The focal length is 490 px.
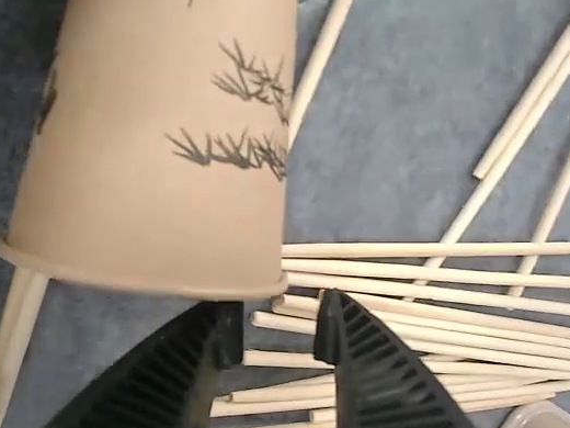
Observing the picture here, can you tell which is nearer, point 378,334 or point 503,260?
point 378,334

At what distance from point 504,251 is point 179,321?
16.7 centimetres

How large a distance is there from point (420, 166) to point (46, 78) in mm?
140

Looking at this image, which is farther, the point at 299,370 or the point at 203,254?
the point at 299,370

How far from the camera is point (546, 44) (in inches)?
8.39

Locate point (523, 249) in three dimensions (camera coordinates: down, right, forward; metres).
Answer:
(0.016, 0.110, 0.229)

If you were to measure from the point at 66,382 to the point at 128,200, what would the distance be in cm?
10.7

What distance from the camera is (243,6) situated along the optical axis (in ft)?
0.354

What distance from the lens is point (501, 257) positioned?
23.4cm

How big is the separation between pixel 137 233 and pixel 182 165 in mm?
16

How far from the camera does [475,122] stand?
0.687ft

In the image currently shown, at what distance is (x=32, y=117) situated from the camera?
150 mm

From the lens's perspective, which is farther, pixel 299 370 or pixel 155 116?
pixel 299 370

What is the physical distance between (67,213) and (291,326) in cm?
11.4

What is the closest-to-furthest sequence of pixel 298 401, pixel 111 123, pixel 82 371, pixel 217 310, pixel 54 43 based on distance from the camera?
1. pixel 111 123
2. pixel 217 310
3. pixel 54 43
4. pixel 82 371
5. pixel 298 401

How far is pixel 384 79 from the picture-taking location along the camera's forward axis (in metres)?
0.189

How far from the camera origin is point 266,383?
20.4 cm

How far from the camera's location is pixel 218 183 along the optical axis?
4.13 inches

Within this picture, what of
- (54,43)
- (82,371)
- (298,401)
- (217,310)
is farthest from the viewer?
(298,401)

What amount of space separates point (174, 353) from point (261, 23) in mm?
74

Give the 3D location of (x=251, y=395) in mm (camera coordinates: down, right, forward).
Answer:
(73, -13, 198)

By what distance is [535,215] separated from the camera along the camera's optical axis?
0.236 metres

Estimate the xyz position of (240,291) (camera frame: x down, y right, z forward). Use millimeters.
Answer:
(17, -10, 109)
